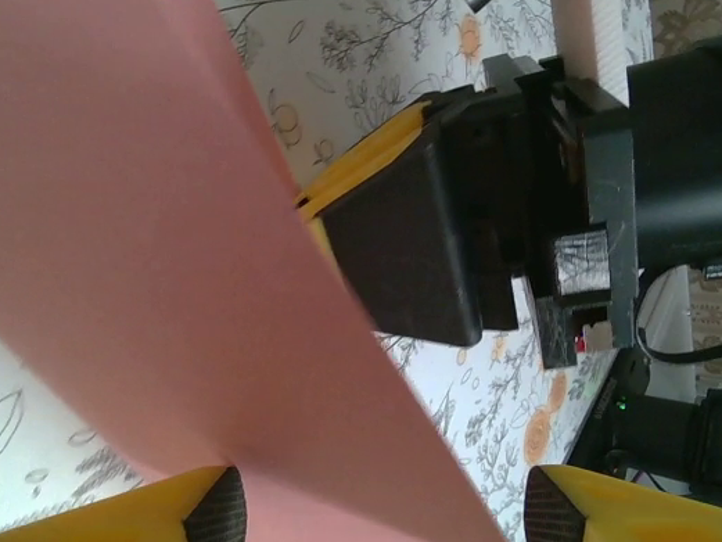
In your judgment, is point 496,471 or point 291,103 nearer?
point 291,103

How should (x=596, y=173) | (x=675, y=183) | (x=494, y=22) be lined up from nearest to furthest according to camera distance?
(x=596, y=173), (x=675, y=183), (x=494, y=22)

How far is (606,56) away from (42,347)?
5.72 inches

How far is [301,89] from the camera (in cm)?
18.9

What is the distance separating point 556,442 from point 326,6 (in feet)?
1.052

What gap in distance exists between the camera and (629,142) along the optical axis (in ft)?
0.340

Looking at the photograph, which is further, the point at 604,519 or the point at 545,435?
the point at 545,435

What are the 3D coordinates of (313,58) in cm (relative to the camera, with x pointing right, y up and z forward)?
(-1.6, 7.4, 19.3)

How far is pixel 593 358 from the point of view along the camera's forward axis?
423mm

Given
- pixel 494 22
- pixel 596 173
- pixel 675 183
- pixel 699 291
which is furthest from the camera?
pixel 699 291

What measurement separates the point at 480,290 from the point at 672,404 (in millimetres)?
350

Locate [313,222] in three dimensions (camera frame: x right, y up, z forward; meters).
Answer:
(-0.012, 0.013, 0.144)

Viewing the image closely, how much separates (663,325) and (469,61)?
445mm

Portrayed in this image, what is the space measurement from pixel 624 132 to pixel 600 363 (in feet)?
1.252

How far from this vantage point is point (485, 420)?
0.297 meters

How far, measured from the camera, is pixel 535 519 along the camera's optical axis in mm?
85

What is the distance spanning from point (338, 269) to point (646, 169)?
0.082m

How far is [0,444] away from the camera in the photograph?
0.126 m

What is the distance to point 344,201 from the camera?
0.140m

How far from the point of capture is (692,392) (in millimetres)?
687

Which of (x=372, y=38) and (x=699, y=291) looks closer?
(x=372, y=38)

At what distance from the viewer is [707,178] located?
128 millimetres

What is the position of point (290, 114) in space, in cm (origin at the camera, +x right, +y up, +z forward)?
(-2.4, 5.3, 18.6)
